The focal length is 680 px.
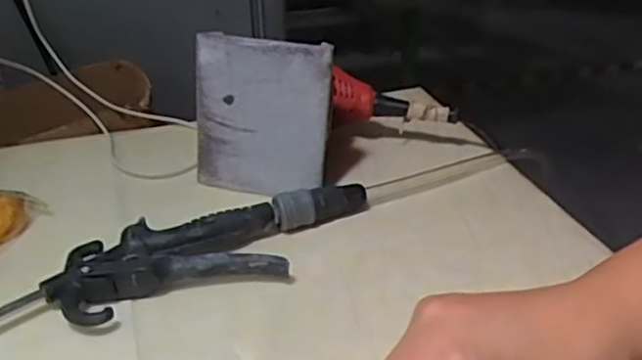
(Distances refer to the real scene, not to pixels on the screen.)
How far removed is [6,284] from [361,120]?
0.340 metres

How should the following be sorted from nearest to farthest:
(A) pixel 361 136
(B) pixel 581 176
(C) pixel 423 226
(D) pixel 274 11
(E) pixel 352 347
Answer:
1. (E) pixel 352 347
2. (C) pixel 423 226
3. (A) pixel 361 136
4. (D) pixel 274 11
5. (B) pixel 581 176

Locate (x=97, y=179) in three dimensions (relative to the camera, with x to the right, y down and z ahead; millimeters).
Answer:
(-190, 0, 577)

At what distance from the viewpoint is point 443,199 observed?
0.558 metres

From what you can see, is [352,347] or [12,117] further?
[12,117]

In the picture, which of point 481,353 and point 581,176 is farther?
point 581,176

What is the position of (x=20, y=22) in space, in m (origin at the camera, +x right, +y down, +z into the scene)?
(-0.357, -0.186, 0.806)

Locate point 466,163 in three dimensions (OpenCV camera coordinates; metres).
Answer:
(0.125, -0.014, 0.585)

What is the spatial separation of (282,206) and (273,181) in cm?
4.8

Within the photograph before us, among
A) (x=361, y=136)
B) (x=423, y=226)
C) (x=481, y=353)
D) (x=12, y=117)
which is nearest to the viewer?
(x=481, y=353)

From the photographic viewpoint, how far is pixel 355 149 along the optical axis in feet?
2.079

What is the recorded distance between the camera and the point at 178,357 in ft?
1.351

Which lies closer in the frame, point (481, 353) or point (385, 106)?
point (481, 353)

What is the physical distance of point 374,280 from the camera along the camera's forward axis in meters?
0.467

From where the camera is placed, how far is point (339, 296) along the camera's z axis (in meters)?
0.453

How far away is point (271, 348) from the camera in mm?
413

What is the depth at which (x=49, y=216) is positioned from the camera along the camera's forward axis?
54.0 centimetres

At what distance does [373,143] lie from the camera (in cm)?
64.2

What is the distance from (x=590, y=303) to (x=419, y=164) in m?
0.326

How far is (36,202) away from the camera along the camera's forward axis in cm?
54.0

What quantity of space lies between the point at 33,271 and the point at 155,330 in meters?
0.119

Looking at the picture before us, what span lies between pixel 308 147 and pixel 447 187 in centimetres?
12.3

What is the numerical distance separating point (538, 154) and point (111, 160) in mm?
1827
